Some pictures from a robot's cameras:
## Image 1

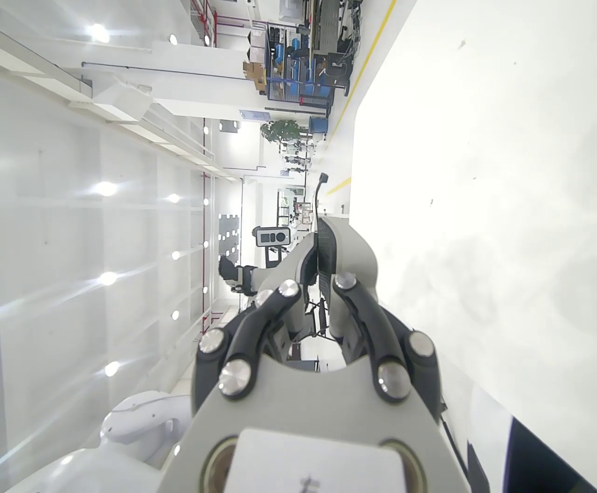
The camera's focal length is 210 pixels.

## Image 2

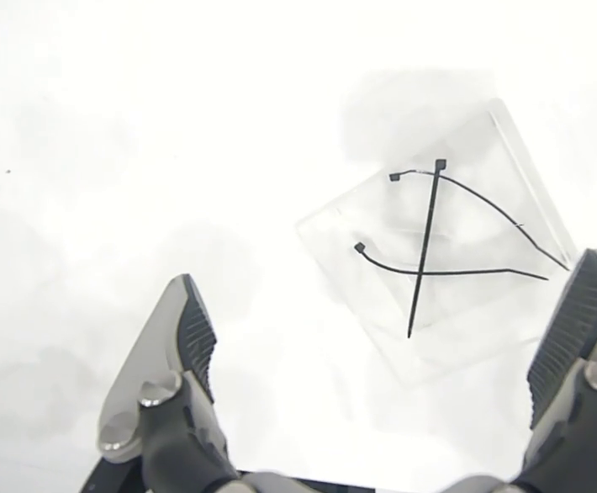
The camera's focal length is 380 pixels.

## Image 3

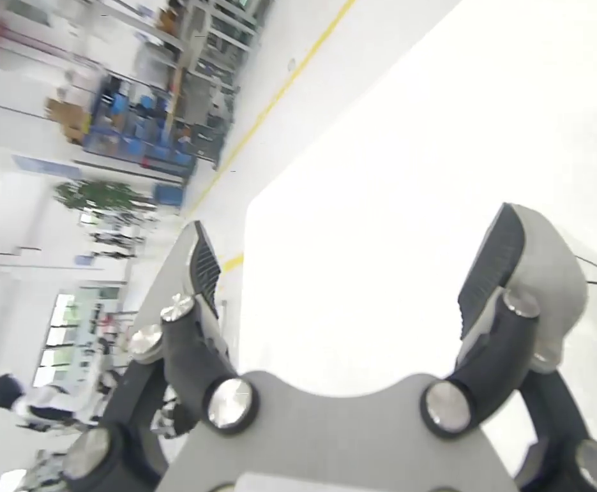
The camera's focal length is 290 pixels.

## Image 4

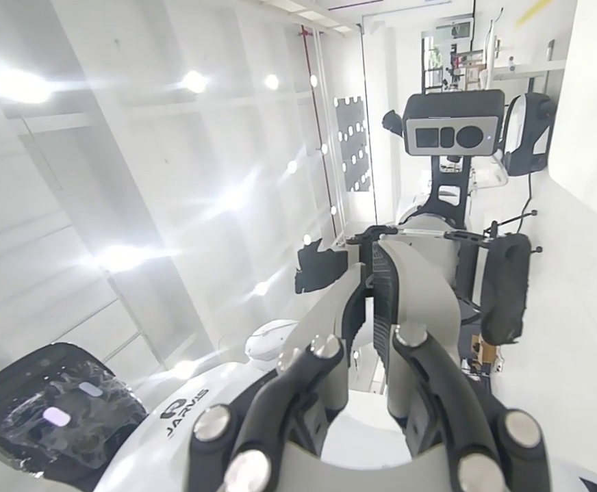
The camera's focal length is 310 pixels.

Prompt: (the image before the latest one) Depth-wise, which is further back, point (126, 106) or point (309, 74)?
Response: point (126, 106)

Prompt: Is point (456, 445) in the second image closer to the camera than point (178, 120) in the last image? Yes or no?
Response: yes

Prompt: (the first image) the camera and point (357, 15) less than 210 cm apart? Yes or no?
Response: no

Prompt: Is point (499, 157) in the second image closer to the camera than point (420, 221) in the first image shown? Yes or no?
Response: yes

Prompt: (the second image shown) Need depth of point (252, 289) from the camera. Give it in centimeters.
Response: about 23 cm

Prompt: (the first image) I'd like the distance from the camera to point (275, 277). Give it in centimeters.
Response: about 9 cm

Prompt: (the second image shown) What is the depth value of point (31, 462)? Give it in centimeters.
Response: about 182 cm

